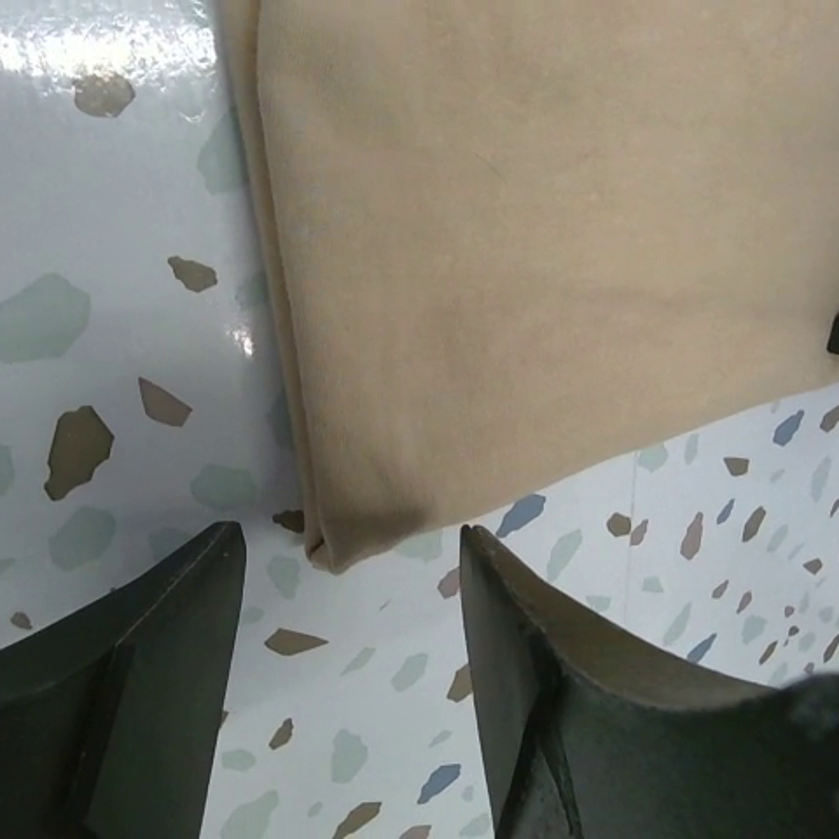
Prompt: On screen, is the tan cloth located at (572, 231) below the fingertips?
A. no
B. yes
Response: A.

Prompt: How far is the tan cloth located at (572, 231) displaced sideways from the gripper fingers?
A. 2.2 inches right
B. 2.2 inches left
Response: A.

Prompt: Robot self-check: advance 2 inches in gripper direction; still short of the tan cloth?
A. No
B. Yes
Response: B.

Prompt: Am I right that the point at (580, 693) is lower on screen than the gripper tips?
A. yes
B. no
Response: A.

